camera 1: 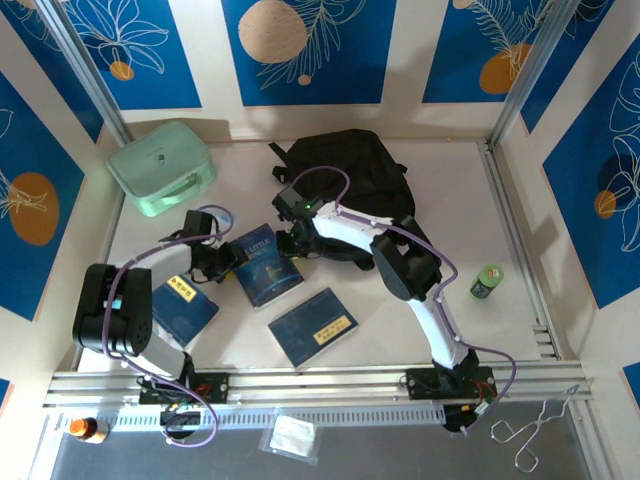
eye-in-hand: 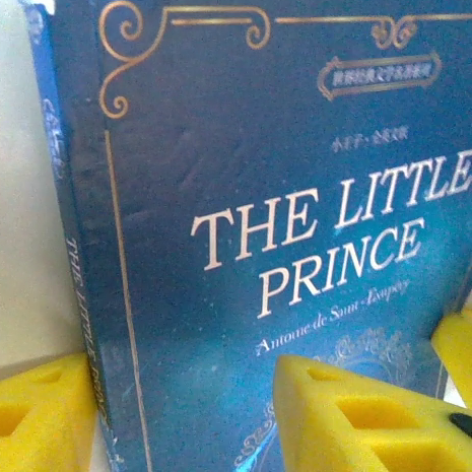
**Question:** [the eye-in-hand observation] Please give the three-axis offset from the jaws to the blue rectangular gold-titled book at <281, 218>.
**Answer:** 21 millimeters right, 35 millimeters up, 12 millimeters forward.

